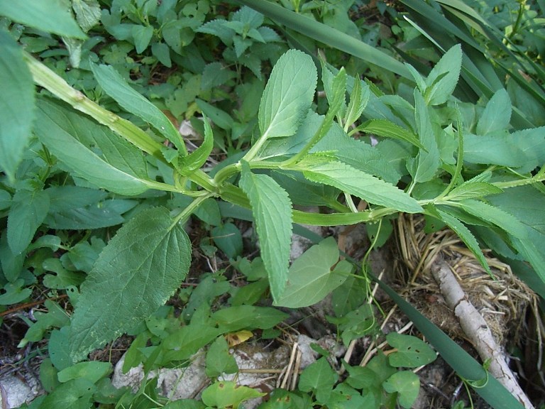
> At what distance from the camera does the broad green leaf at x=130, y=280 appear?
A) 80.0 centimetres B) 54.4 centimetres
B)
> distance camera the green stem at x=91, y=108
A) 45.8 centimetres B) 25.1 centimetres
A)
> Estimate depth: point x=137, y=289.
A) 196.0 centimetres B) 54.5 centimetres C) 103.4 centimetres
B)
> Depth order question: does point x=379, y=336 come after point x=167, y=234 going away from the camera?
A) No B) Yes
B)
